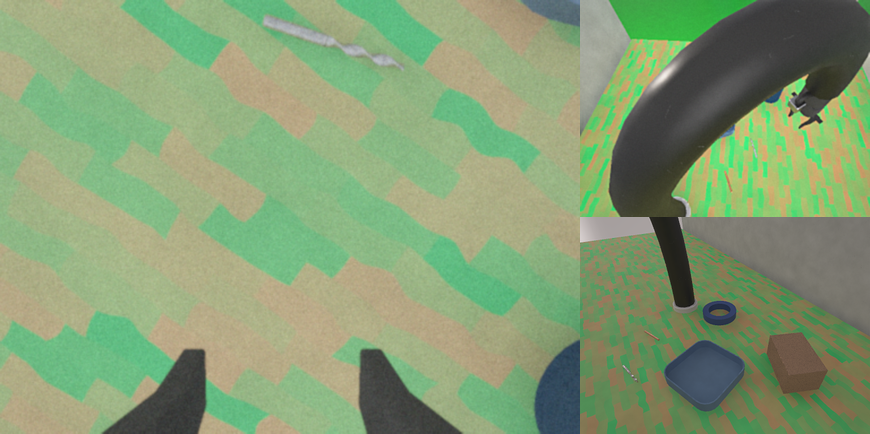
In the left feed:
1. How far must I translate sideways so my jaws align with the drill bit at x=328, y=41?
Right 2.2 centimeters
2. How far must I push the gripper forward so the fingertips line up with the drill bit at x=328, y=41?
Approximately 14.9 centimeters
